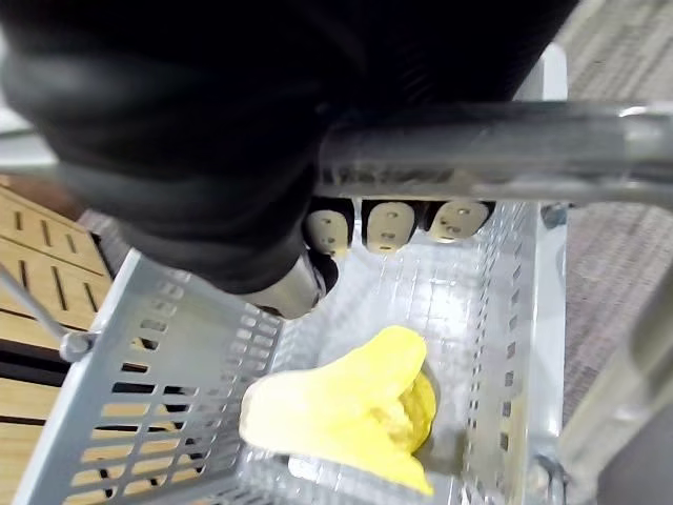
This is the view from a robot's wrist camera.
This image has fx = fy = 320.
Tell me how far it is between the spot at column 653, row 184 and the metal handle located at column 495, row 146. I need it in inches.
Roughly 0.9 inches

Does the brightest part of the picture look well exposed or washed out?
Washed out

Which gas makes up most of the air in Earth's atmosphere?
Nitrogen

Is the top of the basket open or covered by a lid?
The basket is open at the top, with no lid on it.

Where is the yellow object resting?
It is lying inside the grey plastic basket, on the bottom.

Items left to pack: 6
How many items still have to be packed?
There are 6 items left to pack.

